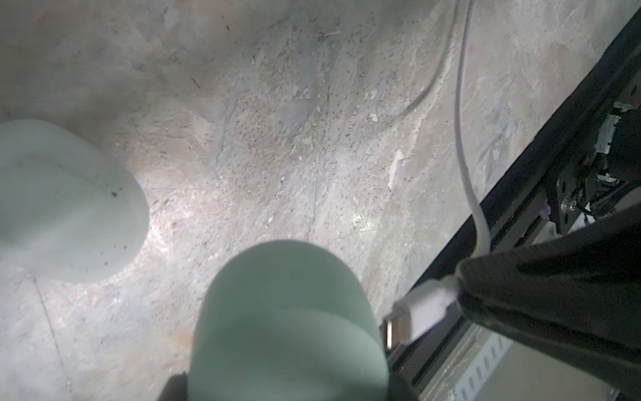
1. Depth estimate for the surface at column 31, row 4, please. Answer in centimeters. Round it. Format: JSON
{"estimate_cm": 12}
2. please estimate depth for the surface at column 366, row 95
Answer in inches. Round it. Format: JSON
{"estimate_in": 9}
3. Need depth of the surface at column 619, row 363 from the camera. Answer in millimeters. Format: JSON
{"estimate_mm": 110}
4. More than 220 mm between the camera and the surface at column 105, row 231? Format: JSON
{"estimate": false}
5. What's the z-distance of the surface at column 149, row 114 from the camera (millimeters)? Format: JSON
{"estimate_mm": 157}
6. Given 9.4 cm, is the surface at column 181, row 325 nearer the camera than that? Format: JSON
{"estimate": false}
